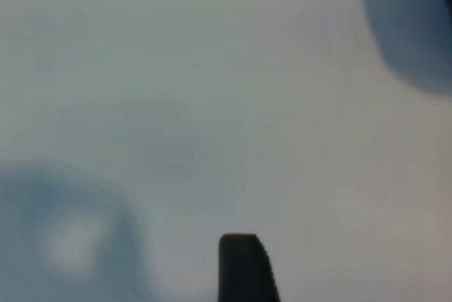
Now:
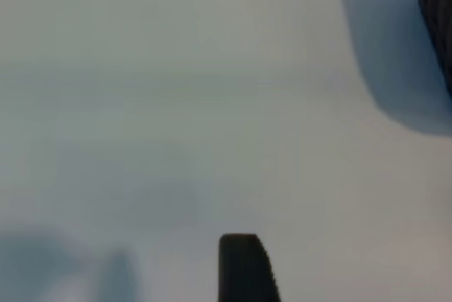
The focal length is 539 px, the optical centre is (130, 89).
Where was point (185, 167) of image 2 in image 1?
[187, 126]
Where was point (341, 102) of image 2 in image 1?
[348, 58]
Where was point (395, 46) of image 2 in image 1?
out of view
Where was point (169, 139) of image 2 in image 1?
[172, 97]
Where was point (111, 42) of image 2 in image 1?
out of view
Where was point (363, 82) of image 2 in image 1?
[371, 36]
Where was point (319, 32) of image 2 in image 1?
out of view
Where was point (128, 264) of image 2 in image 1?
[131, 224]
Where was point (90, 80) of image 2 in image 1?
[90, 35]
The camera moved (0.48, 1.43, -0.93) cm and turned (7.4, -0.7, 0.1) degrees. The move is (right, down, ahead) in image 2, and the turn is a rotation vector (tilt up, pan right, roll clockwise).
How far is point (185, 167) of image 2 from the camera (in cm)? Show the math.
Match in image 1: (187, 126)
Lens distortion: small
Without the rotation = (187, 126) rotated by (-7.4, 0.7, -0.1) degrees = (195, 197)
Parallax in y = 197 − 167 = 30 px
Pixels from centre = 197 − 89 = 108 px
Depth = (focal length × move down − pixels from centre × move ahead) / parallax = (539 × 1.43 − 108 × (-0.93)) / 30 = (770.77 − (-100.44)) / 30 = 871.21 / 30 = 29.0 cm
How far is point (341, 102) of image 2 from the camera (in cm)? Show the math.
Match in image 1: (348, 58)
Lens distortion: small
Without the rotation = (348, 58) rotated by (-7.4, 0.7, -0.1) degrees = (356, 127)
Parallax in y = 127 − 102 = 25 px
Pixels from centre = 127 − 89 = 38 px
Depth = (focal length × move down − pixels from centre × move ahead) / parallax = (539 × 1.43 − 38 × (-0.93)) / 25 = (770.77 − (-35.34)) / 25 = 806.11 / 25 = 32.2 cm
